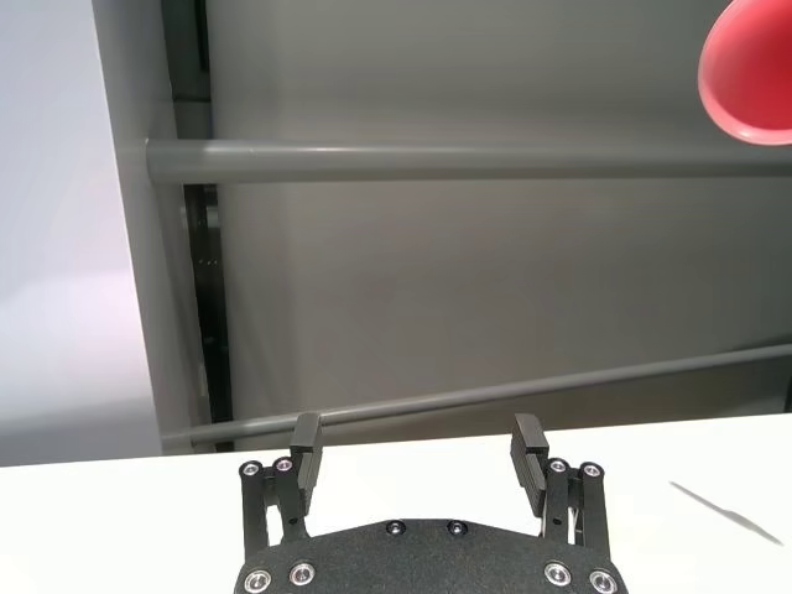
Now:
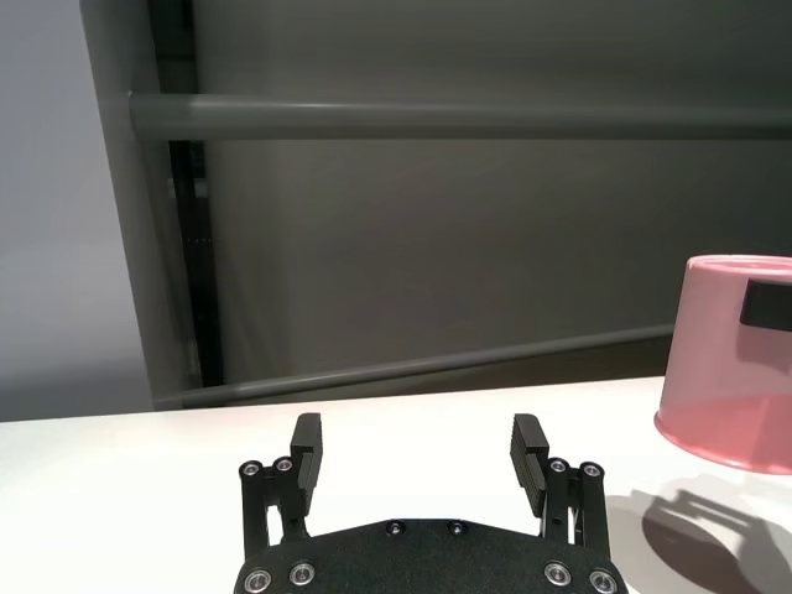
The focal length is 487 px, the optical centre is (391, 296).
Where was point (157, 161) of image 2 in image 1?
[171, 202]
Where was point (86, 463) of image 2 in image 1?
[91, 506]
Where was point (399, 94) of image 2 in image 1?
[406, 135]
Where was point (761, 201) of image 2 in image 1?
[771, 234]
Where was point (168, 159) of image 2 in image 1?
[182, 195]
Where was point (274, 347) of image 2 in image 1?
[282, 382]
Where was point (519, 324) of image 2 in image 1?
[528, 359]
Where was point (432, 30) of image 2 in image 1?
[438, 73]
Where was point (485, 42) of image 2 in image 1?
[490, 84]
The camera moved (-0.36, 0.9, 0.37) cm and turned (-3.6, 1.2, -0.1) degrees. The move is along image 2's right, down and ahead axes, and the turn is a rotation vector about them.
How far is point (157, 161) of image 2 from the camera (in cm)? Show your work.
Same point in image 1: (171, 202)
Lens distortion: small
Without the rotation = (171, 202) rotated by (3.6, -1.2, 0.1) degrees = (156, 168)
Shift in y = 168 - 161 = 7 px, too small to triangulate
Depth ≈ 61.6 cm
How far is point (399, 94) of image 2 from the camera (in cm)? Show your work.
Same point in image 1: (406, 135)
Lens distortion: small
Without the rotation = (406, 135) rotated by (3.6, -1.2, 0.1) degrees = (396, 100)
Shift in y = 100 - 94 = 6 px, too small to triangulate
Depth ≈ 75.8 cm
